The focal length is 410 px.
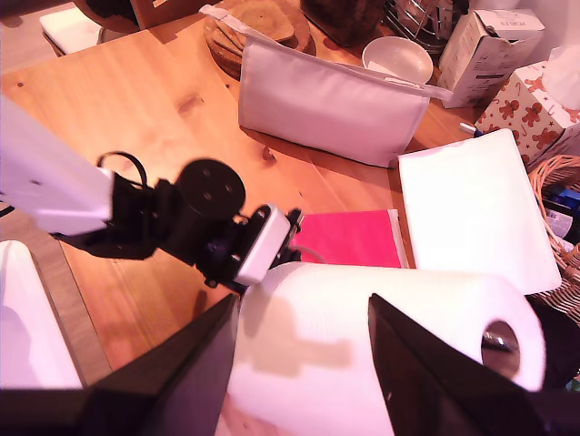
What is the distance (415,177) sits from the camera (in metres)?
0.578

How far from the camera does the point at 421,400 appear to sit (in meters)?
0.089

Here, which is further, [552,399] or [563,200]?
[563,200]

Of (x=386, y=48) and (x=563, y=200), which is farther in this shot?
(x=386, y=48)

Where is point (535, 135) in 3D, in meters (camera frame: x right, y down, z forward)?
(0.359, -0.121, 0.600)

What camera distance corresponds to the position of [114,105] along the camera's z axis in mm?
666

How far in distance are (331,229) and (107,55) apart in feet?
1.600

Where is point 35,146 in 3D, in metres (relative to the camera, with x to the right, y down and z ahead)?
(-0.176, -0.050, 0.288)

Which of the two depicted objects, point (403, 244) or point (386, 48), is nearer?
point (403, 244)

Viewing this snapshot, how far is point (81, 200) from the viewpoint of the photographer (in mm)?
324

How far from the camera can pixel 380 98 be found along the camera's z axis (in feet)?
1.830

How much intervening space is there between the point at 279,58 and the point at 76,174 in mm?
337

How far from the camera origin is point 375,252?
22.78 inches

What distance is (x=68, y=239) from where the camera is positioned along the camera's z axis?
364 mm

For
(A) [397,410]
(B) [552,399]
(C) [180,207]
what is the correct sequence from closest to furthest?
(B) [552,399] → (A) [397,410] → (C) [180,207]

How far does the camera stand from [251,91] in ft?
1.945

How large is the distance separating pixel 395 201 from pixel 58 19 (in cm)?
103.0

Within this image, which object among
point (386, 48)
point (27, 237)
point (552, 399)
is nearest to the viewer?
point (552, 399)

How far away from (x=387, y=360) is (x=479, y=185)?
48.7 centimetres

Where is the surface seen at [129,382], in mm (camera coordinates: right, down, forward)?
(-31, 32, 80)

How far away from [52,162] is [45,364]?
0.293 metres

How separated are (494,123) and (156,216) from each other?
558 millimetres

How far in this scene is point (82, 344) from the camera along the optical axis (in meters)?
0.501
